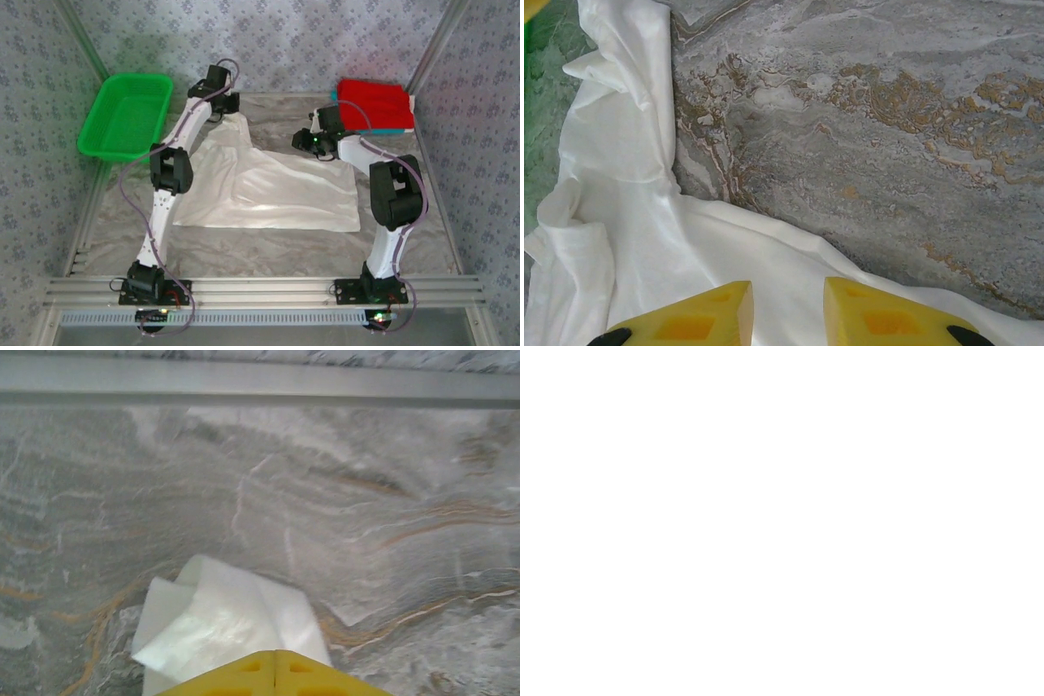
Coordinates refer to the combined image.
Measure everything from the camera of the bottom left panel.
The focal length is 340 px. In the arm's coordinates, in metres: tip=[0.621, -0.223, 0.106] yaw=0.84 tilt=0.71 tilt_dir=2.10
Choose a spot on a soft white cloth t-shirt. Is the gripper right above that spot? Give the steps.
Soft white cloth t-shirt: pixel (220, 624)
Spot straight below the gripper: (235, 648)
Offset right in the image: about -0.011 m
Offset up in the image: about 0.011 m
Image right, in the arm's axes = (cos(yaw), sin(yaw)) = (cos(0.84), sin(0.84)) = (0.667, 0.745)
Image up, in the arm's axes = (-sin(yaw), cos(yaw)) = (-0.745, 0.667)
Move = offset right * image right + offset up * image up = -0.011 * (0.667, 0.745) + 0.011 * (-0.745, 0.667) = (-0.016, -0.001) m
New position = tip + move = (0.621, -0.223) + (-0.016, -0.001) = (0.605, -0.224) m
Length of the move = sqrt((-0.016)^2 + (-0.001)^2) = 0.016 m
Lined up (within 0.02 m)? 0.016 < 0.02, so yes
